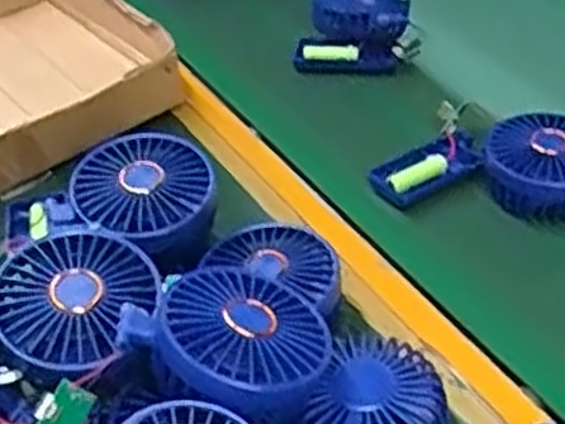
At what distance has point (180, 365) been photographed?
16.80 inches

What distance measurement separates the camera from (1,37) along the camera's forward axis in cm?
89.6

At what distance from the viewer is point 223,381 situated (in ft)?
1.383

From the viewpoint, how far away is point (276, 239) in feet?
1.871

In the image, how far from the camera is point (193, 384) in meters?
0.426

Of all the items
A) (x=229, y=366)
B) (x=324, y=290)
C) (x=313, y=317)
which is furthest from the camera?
(x=324, y=290)

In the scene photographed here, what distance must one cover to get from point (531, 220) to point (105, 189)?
29.7 centimetres

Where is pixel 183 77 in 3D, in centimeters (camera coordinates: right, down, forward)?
(-8.3, -11.2, 74.7)

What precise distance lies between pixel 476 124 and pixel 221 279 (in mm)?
323

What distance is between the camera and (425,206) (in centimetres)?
66.0

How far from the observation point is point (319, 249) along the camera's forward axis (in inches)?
22.03

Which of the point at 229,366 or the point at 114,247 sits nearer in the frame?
the point at 229,366

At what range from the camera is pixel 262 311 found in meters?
0.453

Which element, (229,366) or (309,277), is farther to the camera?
(309,277)

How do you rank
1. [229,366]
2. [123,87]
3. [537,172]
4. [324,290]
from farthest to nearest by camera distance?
[123,87], [537,172], [324,290], [229,366]

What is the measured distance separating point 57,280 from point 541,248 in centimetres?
33.3

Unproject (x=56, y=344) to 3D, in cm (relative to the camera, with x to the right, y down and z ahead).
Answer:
(-11.4, 6.7, 45.5)

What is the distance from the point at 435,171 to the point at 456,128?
0.058 metres

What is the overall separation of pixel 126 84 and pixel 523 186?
1.021 ft

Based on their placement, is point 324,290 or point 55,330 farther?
point 324,290

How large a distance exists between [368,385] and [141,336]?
122 mm

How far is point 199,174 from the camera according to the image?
1.835ft

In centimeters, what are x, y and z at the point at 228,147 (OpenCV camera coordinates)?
(-4.3, -5.2, 72.2)
